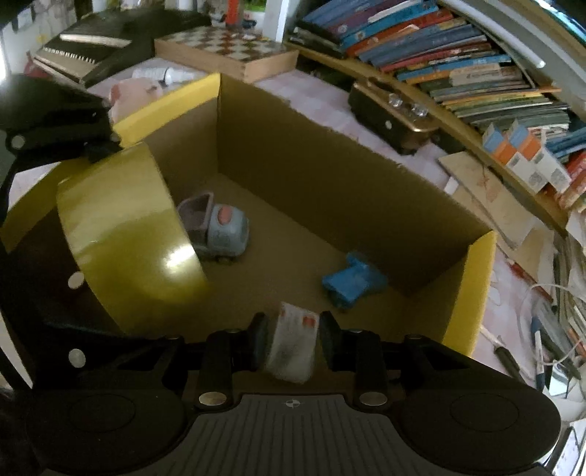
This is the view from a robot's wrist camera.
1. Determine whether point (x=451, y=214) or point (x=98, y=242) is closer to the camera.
Point (x=98, y=242).
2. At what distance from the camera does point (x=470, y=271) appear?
13.9cm.
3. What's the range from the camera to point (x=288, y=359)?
18.1cm.
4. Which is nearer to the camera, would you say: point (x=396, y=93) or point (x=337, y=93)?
Point (x=396, y=93).
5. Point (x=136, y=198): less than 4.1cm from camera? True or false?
False.
